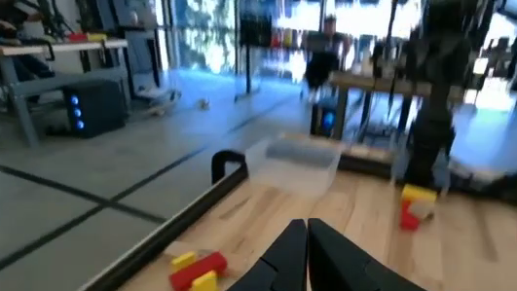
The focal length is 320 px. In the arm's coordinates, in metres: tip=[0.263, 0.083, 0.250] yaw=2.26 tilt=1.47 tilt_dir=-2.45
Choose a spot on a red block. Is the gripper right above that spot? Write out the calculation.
Red block: at (213, 262)
Where the gripper would land: below the image
Error right in the image ≈ -0.087 m
Error up in the image ≈ 0.247 m
Image right, in the arm's axes = (cos(yaw), sin(yaw)) = (cos(2.26), sin(2.26)) = (-0.636, 0.772)
Image up, in the arm's axes = (-sin(yaw), cos(yaw)) = (-0.772, -0.636)
Move = error right · image right + error up · image up = -0.087 · (-0.636, 0.772) + 0.247 · (-0.772, -0.636) = (-0.135, -0.224) m
New position = tip + move = (0.263, 0.083) + (-0.135, -0.224) = (0.128, -0.141) m
Length of the move = √((-0.135)² + (-0.224)²) = 0.262 m
Lined up (within 0.02 m)? 0.262 ≥ 0.02, so no
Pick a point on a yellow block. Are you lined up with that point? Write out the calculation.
Yellow block: at (205, 283)
Where the gripper would land: below the image
Error right in the image ≈ -0.092 m
Error up in the image ≈ 0.214 m
Image right, in the arm's axes = (cos(yaw), sin(yaw)) = (cos(2.26), sin(2.26)) = (-0.636, 0.772)
Image up, in the arm's axes = (-sin(yaw), cos(yaw)) = (-0.772, -0.636)
Move = error right · image right + error up · image up = -0.092 · (-0.636, 0.772) + 0.214 · (-0.772, -0.636) = (-0.107, -0.207) m
New position = tip + move = (0.263, 0.083) + (-0.107, -0.207) = (0.156, -0.124) m
Length of the move = √((-0.107)² + (-0.207)²) = 0.233 m
Lined up (within 0.02 m)? 0.233 ≥ 0.02, so no
